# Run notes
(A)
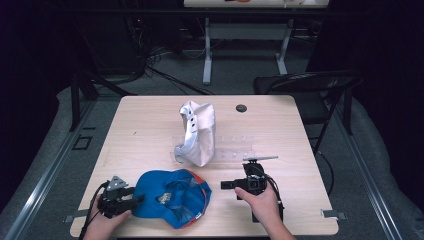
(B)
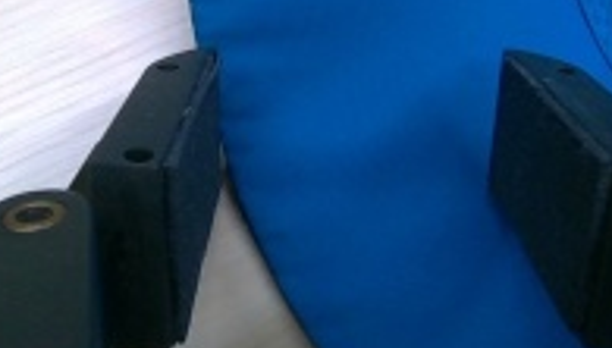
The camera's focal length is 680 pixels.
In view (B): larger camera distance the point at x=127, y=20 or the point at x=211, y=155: The point at x=127, y=20.
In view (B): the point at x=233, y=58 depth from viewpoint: 106mm.
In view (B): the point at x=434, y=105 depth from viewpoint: 107mm.
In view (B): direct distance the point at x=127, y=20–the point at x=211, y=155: 40mm.
